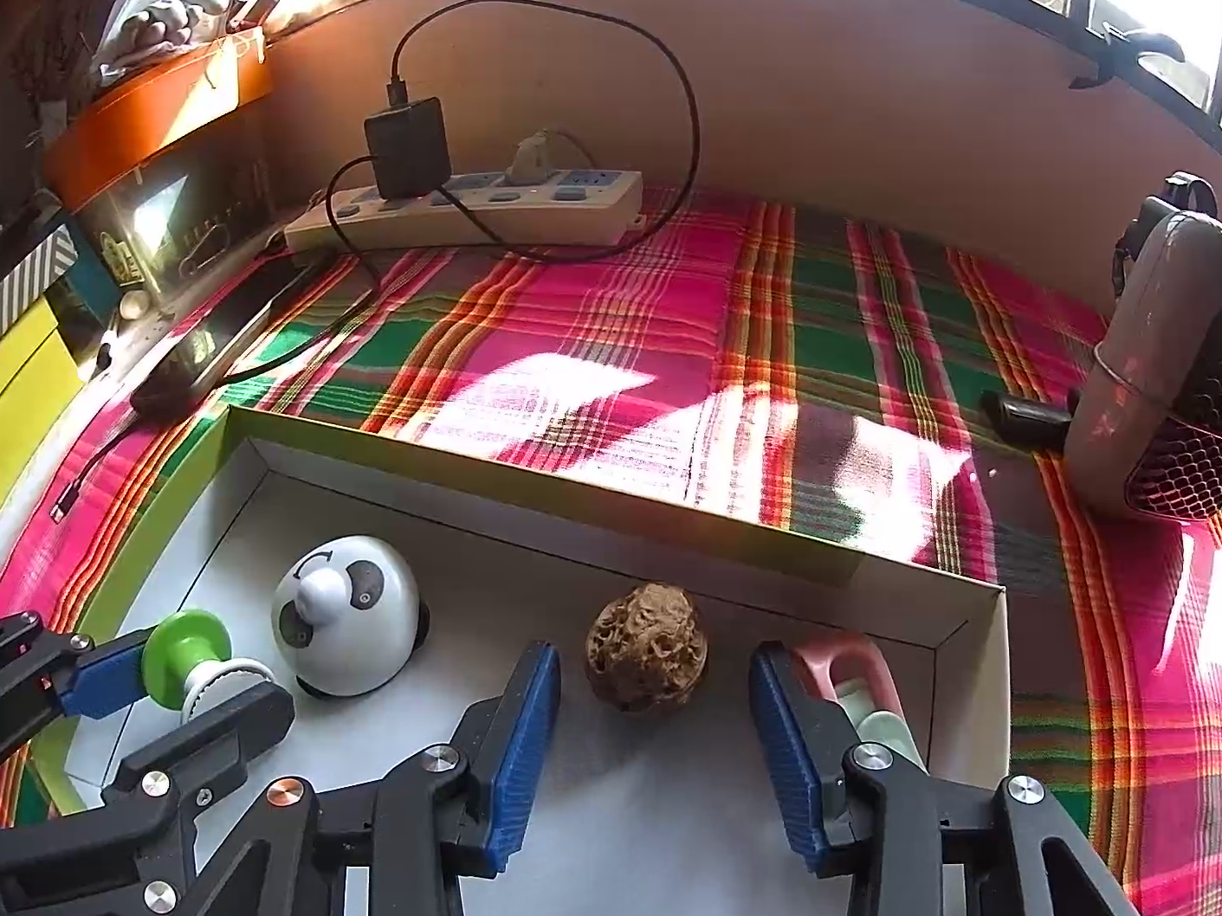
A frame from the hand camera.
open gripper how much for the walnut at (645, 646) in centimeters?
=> 2.6 cm.
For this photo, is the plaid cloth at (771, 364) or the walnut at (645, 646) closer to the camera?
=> The walnut.
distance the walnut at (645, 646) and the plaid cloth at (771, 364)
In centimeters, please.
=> 14.3 cm.
